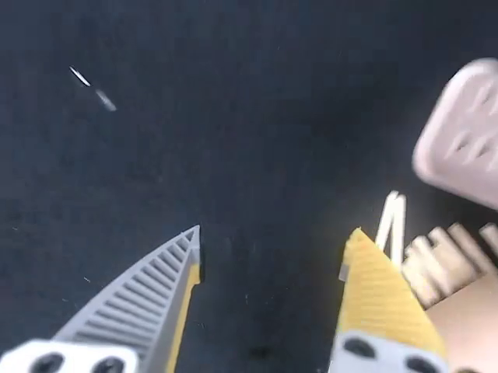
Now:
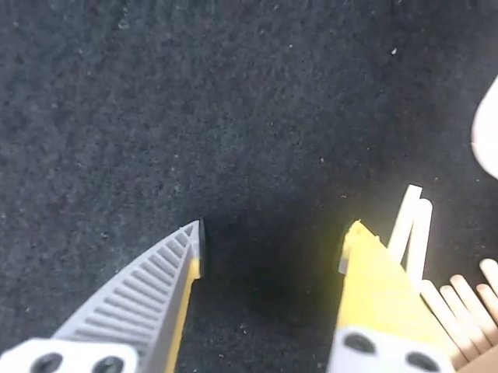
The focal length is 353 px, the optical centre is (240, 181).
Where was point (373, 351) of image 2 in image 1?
on the gripper
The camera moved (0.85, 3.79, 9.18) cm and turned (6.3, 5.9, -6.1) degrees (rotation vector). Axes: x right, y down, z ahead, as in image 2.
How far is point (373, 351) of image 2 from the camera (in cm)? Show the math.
In image 1: it moves with the camera, so can't triangulate
Estimated depth: about 7.1 cm
